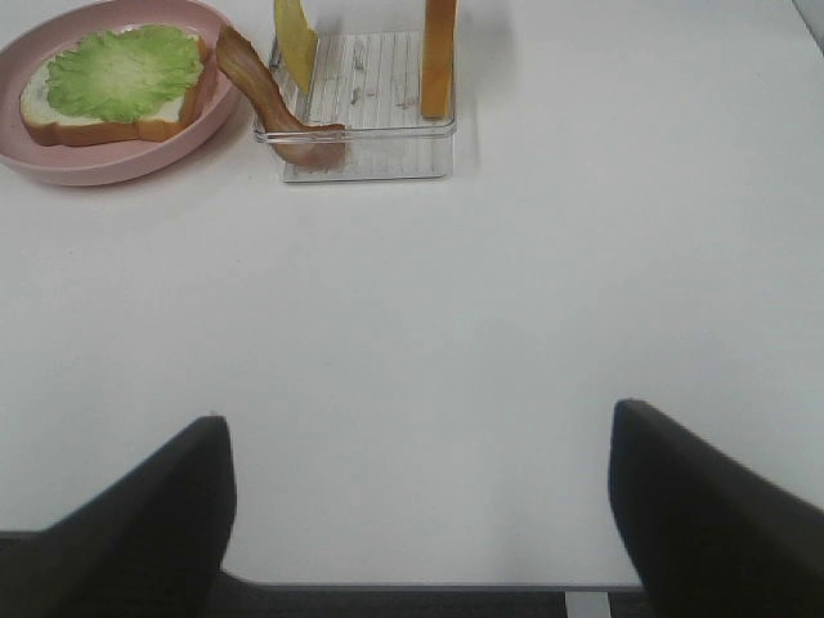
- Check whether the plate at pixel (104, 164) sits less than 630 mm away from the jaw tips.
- Yes.
